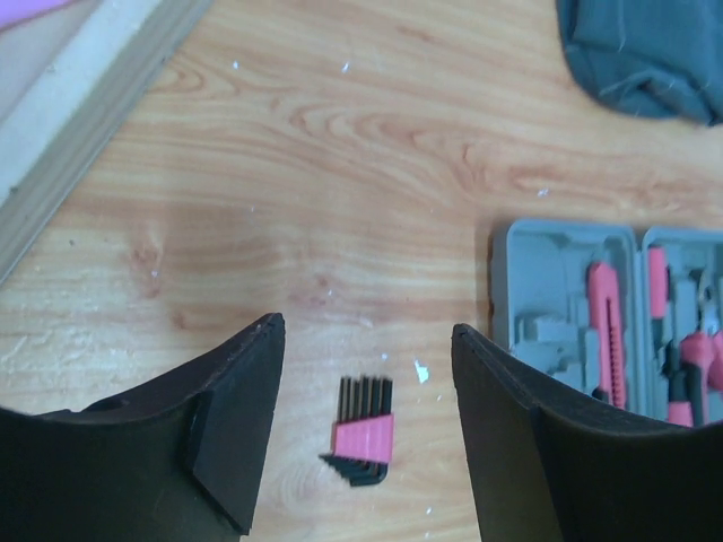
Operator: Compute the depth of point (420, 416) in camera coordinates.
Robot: Close to 27.4 centimetres.
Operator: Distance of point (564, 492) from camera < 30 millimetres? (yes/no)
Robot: no
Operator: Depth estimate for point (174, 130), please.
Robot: It's roughly 22.4 centimetres from the lens.
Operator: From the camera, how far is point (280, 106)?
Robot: 24.6 centimetres.
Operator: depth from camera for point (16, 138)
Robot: Point (16, 138) sits about 15.4 centimetres away.
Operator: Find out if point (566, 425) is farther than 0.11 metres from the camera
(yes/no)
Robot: no
